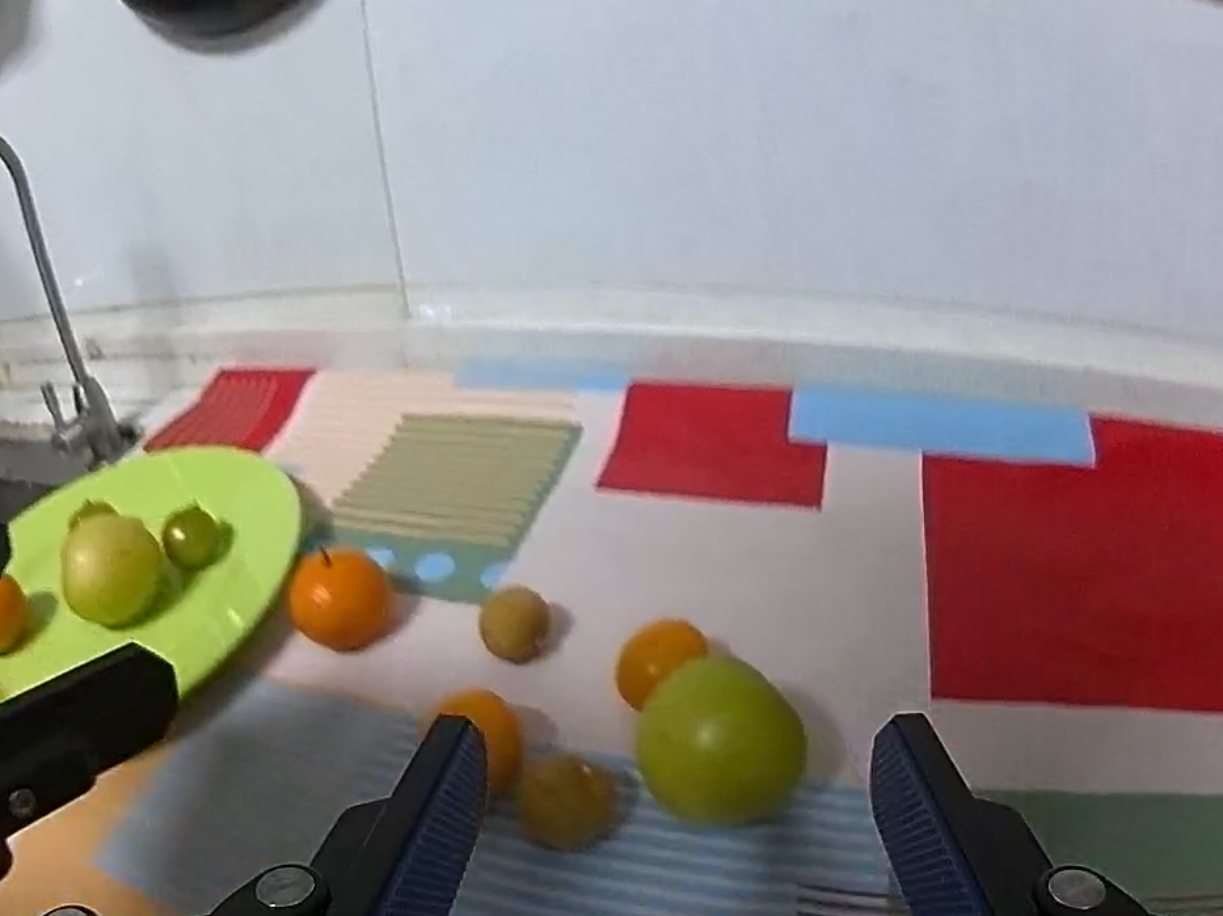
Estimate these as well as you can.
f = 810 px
To grasp the big green apple at pixel x=718, y=741, the gripper must open about five centimetres.
From the viewpoint of this photo, the big green apple at pixel x=718, y=741 is twenty-one centimetres away.
Looking at the lime green plate at pixel x=248, y=514 and the tangerine at pixel x=338, y=596, what sits nearer the lens is the tangerine.
